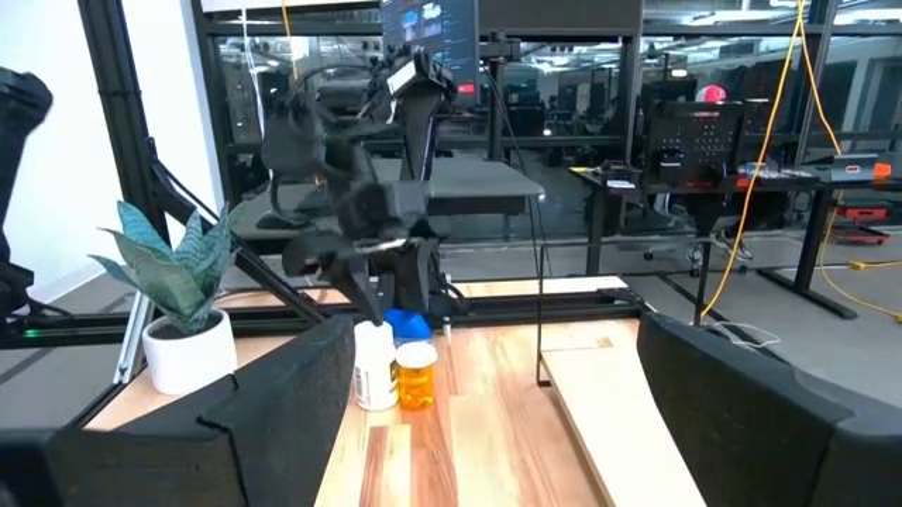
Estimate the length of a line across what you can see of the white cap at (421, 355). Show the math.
True size ≈ 4.4 cm
Endpoints: (396, 355), (436, 355)
Size in pixels = 436 - 396 = 40 px
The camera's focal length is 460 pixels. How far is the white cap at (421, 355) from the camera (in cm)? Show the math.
Depth = focal length · true size / size in pixels = 460 · 4.4 / 40 = 50.6 cm
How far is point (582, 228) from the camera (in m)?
3.765
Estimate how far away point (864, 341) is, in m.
2.265
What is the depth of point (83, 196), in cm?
233.6
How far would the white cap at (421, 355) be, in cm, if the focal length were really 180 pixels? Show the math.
Depth = focal length · true size / size in pixels = 180 · 4.4 / 40 = 19.8 cm
